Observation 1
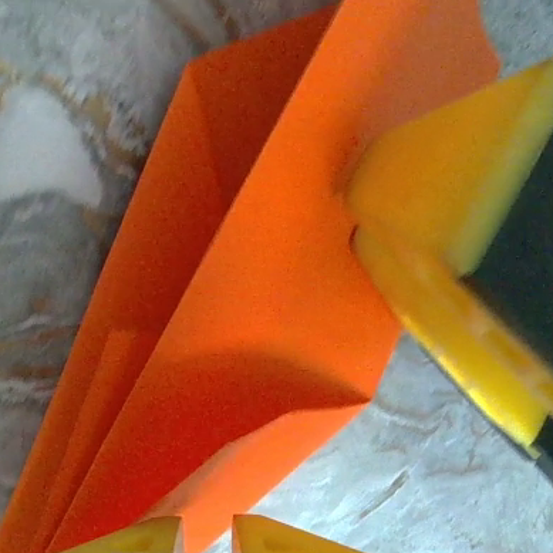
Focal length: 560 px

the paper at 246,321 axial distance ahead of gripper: 1.1 in.
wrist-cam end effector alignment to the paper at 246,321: 0.3 in to the right, 1.1 in up.
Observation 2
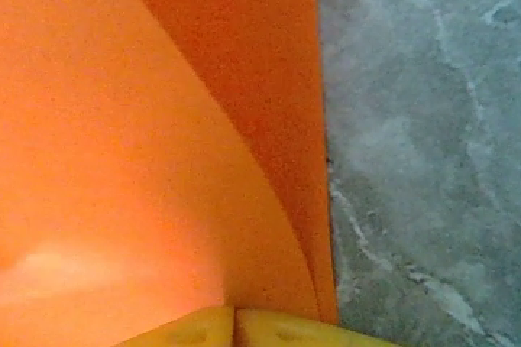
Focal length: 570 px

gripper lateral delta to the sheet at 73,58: 0.9 in to the left.
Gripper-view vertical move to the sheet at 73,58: Up.
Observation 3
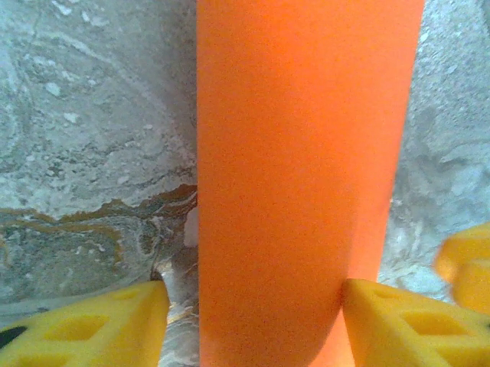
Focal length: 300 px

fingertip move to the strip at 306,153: 0.5 in to the right, 1.8 in up, 0.0 in forward.
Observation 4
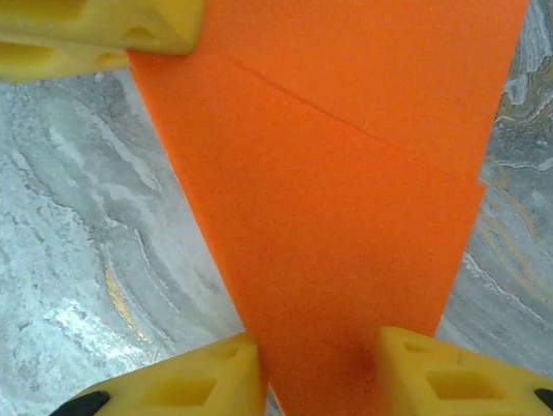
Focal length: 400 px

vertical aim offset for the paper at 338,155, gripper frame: 1.5 in up.
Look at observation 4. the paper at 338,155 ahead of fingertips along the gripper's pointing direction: 1.0 in.
